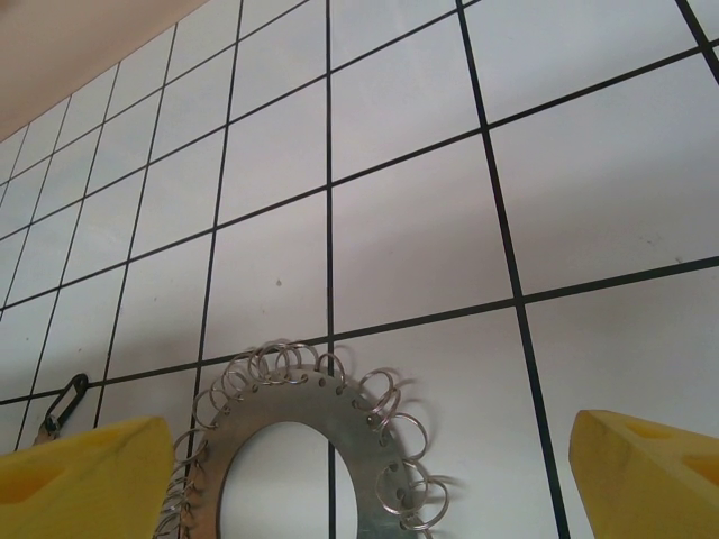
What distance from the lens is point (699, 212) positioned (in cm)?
17.5

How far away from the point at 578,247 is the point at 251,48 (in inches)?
13.12

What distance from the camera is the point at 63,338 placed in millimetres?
377

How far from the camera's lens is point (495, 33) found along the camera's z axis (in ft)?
0.851

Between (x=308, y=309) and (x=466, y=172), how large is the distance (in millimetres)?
116

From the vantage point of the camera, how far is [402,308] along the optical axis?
8.90 inches

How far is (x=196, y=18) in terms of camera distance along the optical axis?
0.471 meters

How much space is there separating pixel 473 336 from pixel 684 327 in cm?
8.0

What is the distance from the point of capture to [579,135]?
212 millimetres

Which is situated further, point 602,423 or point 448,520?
point 448,520

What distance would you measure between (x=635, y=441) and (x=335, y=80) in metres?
0.303

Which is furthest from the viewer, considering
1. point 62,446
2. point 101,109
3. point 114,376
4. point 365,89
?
point 101,109

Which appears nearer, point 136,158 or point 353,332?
point 353,332

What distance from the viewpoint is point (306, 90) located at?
0.331 m

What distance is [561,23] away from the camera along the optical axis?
0.239m

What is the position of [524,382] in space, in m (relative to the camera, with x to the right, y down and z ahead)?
(0.069, 0.045, 0.185)

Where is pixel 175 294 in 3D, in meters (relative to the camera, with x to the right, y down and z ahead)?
(-0.133, 0.015, 0.321)

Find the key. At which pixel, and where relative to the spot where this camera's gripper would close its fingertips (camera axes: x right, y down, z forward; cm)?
[63,407], offset (-22.8, 6.7, 24.3)
